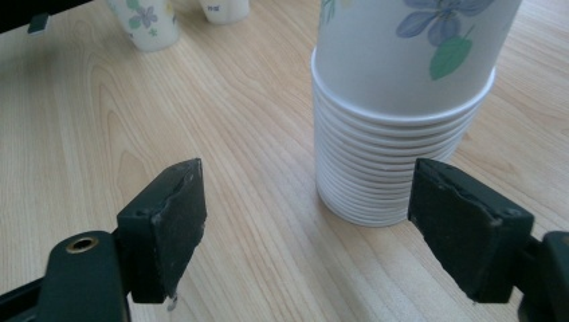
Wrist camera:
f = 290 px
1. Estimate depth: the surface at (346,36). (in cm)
9.4
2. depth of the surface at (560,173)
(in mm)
186
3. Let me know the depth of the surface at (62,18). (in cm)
39.6
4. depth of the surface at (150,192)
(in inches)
3.0
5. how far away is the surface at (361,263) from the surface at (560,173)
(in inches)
5.6
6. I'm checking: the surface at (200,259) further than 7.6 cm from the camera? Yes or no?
yes
